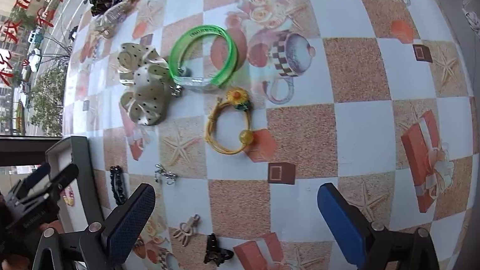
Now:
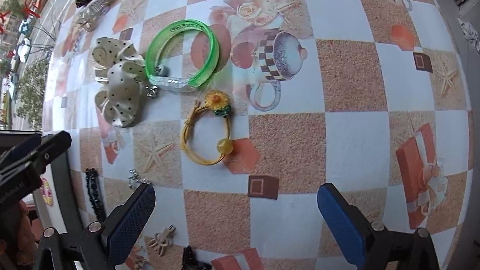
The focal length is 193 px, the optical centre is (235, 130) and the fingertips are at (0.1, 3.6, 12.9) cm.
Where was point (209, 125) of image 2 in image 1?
[231, 118]
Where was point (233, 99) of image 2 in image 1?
[251, 95]
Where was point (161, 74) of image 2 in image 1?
[184, 75]
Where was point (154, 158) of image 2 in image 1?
[179, 152]
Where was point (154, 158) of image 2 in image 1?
[179, 151]
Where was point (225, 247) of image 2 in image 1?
[247, 233]
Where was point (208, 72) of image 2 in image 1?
[228, 72]
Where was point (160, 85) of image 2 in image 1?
[184, 84]
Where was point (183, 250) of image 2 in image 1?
[207, 238]
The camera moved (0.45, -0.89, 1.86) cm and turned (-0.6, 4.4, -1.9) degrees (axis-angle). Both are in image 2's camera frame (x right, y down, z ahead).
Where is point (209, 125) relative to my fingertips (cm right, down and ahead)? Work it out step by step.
Same point in image 1: (231, 118)
Lens distortion: small
With the camera's turn undone = (231, 118) rotated by (0.6, -4.4, 1.9) degrees = (217, 116)
Shift in y = 116 − 125 = -9 px, too small to triangulate
Depth ≈ 16.9 cm
Right of the camera = (x − centre x) × depth / focal length = (209 − 235) × 16.9 / 193 = -2.3 cm
Down from the camera = (y − centre y) × depth / focal length = (125 − 130) × 16.9 / 193 = -0.4 cm
From the fingertips = (right, down, depth) − fingertips = (-2.3, -0.4, 16.9) − (0.1, 3.6, 12.9) = (-2.4, -4.0, 4.0) cm
Between the fingers? no
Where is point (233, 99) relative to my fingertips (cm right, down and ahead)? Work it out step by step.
Same point in image 1: (251, 95)
Lens distortion: small
With the camera's turn undone = (251, 95) rotated by (0.6, -4.4, 1.9) degrees = (237, 93)
Shift in y = 93 − 99 = -6 px, too small to triangulate
Depth ≈ 16.4 cm
Right of the camera = (x − centre x) × depth / focal length = (233 − 235) × 16.4 / 193 = -0.2 cm
Down from the camera = (y − centre y) × depth / focal length = (99 − 130) × 16.4 / 193 = -2.6 cm
From the fingertips = (right, down, depth) − fingertips = (-0.2, -2.6, 16.4) − (0.1, 3.6, 12.9) = (-0.3, -6.2, 3.5) cm
Between the fingers? no
